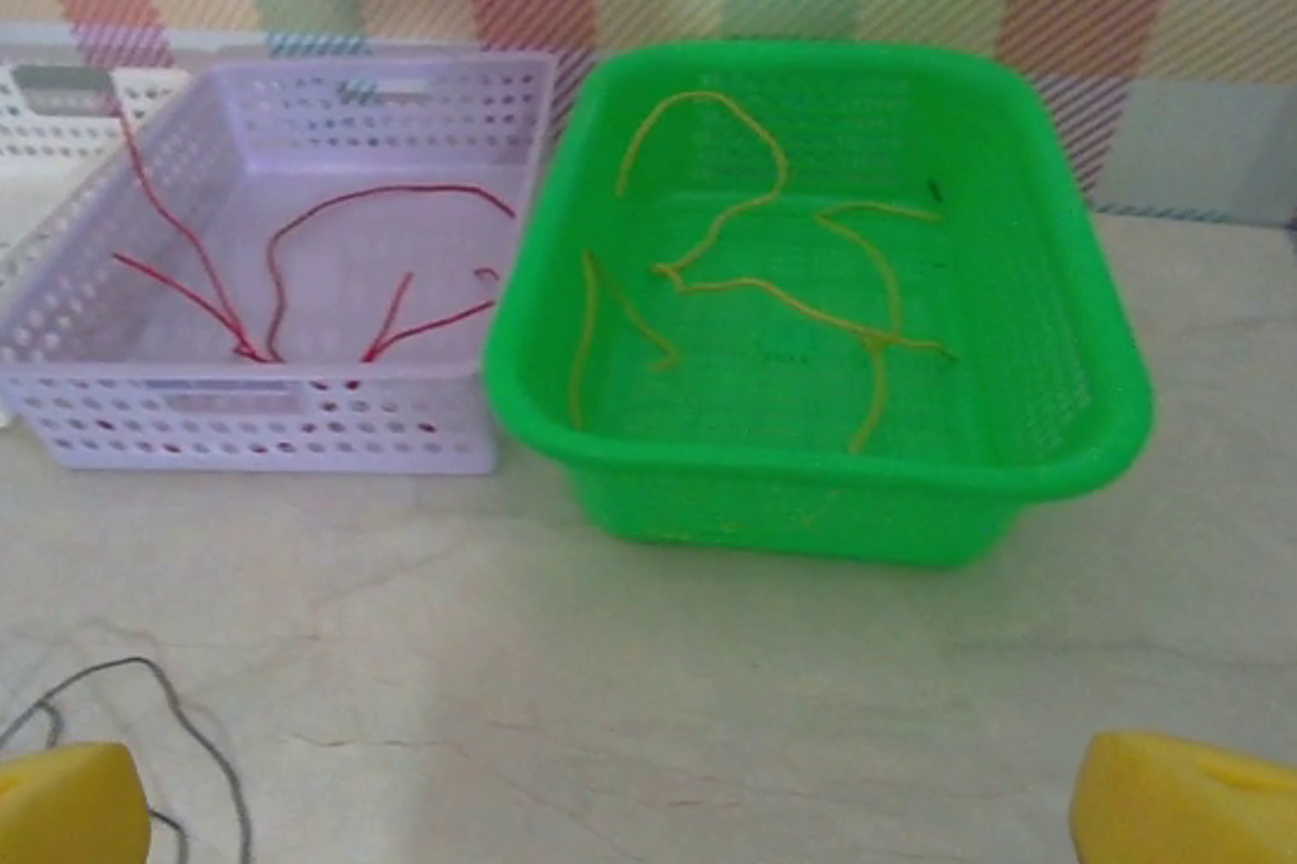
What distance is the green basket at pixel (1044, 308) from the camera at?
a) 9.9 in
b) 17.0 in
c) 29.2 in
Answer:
b) 17.0 in
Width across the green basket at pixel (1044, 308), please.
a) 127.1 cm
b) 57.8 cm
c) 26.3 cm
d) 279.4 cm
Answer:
c) 26.3 cm
